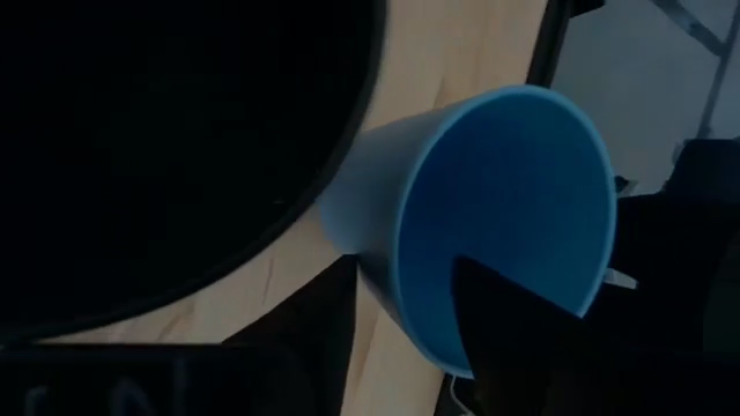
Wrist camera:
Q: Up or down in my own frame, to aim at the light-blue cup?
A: Up
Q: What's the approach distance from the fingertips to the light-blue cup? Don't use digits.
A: Two inches
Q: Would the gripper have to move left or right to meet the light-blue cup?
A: Right
